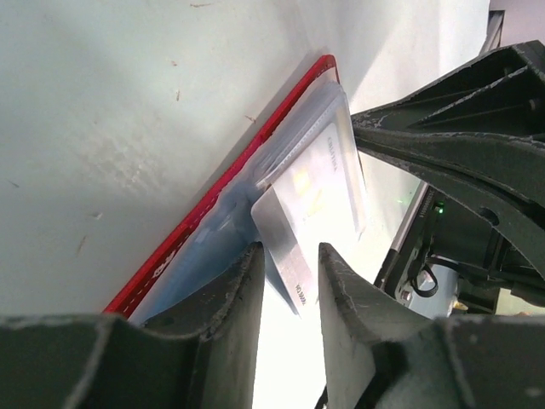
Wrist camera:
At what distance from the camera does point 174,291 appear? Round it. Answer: About 5 in.
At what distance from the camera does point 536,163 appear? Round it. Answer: About 4 in.
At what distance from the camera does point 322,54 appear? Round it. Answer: About 6 in.
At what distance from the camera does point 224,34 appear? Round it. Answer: About 4 in.
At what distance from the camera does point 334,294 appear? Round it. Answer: About 4 in.
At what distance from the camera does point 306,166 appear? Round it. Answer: About 6 in.
